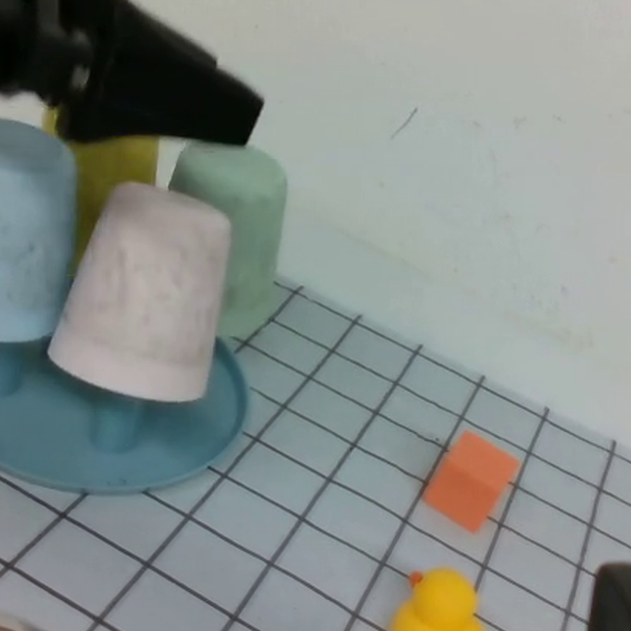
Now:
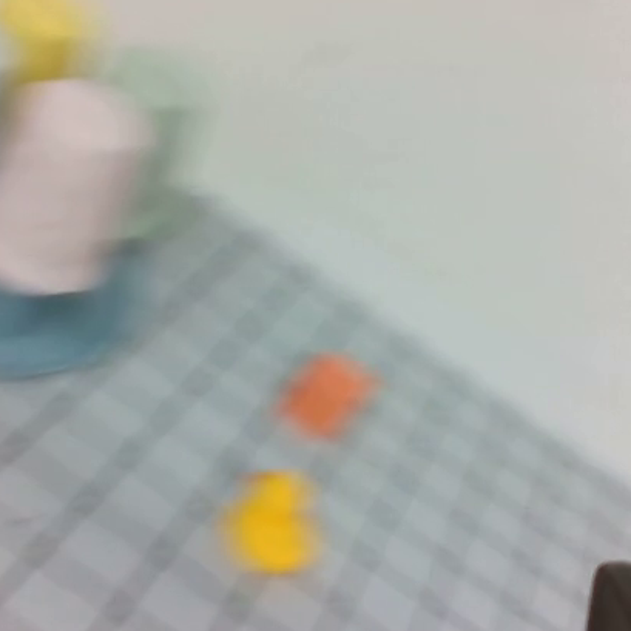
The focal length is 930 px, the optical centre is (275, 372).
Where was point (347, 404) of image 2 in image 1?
[497, 479]
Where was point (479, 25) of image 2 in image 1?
[598, 55]
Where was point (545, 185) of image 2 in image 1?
out of view
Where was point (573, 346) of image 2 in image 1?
out of view
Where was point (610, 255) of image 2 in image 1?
out of view
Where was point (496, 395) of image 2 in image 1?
out of view
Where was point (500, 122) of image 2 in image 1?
out of view
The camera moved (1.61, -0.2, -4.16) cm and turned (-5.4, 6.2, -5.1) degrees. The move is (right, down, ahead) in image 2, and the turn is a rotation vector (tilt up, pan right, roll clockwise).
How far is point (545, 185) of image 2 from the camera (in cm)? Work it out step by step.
Match in image 1: out of view, so can't triangulate
Depth ≈ 56.5 cm
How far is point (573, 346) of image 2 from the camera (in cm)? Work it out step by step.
Match in image 1: out of view, so can't triangulate
Depth ≈ 61.3 cm
